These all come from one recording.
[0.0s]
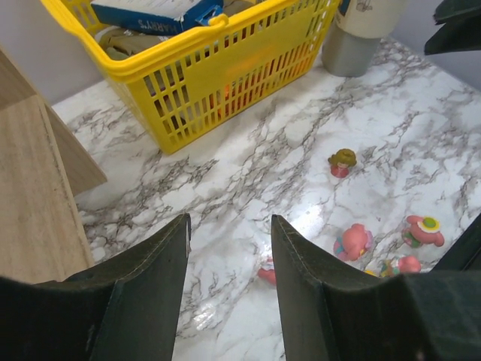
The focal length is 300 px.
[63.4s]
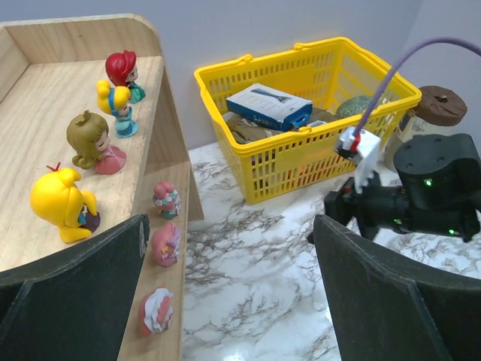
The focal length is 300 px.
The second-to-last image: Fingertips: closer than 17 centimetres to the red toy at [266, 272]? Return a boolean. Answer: False
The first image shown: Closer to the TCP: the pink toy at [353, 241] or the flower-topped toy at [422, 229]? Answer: That's the pink toy.
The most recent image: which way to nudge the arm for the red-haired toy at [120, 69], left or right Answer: My answer: left.
